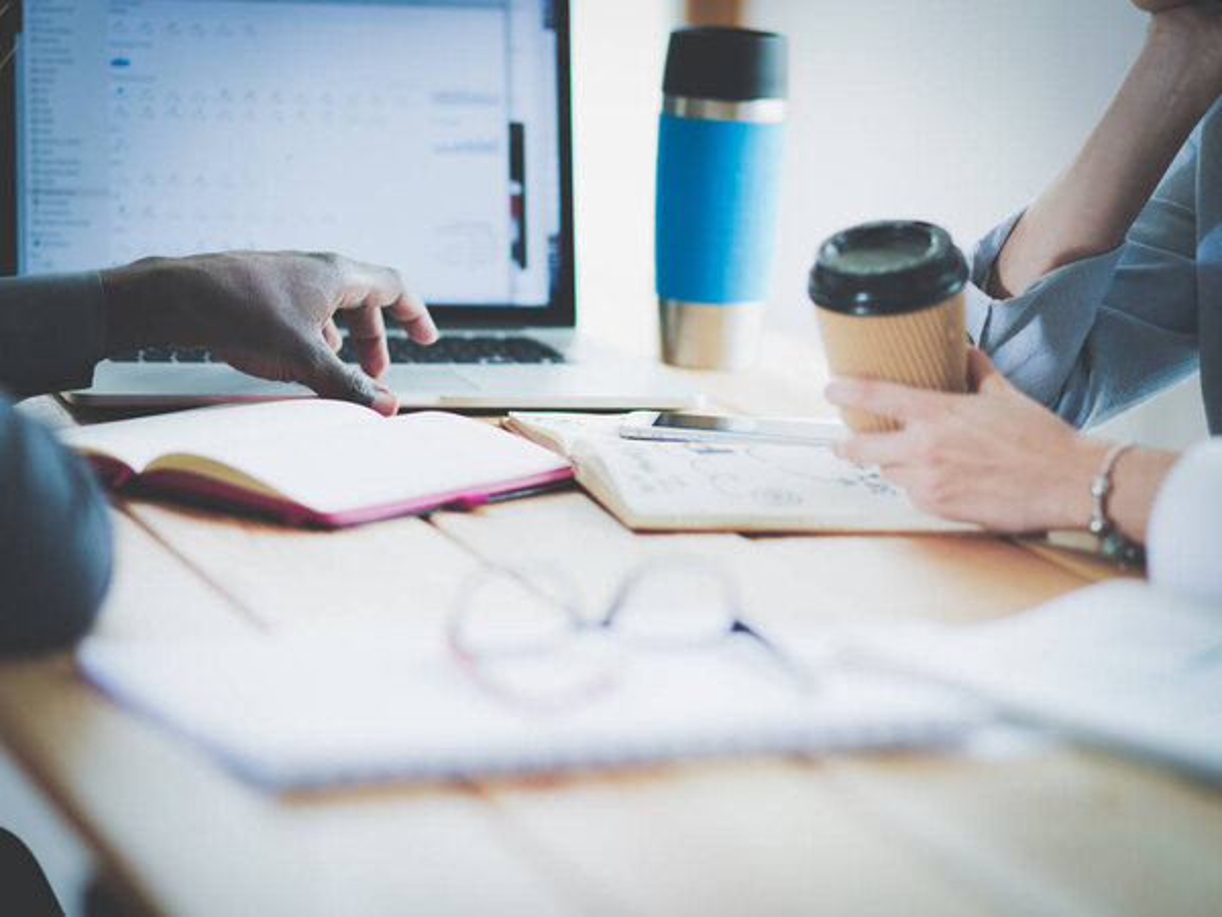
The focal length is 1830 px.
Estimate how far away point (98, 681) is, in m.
0.632
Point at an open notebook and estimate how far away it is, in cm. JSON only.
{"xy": [493, 732], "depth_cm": 59.4}
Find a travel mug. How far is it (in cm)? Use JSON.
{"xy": [715, 190], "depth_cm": 113.4}
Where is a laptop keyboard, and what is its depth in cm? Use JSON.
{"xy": [400, 353], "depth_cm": 110.9}
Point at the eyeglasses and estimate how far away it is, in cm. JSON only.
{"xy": [581, 646], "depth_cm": 64.6}
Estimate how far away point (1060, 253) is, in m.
0.976
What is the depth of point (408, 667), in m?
0.629
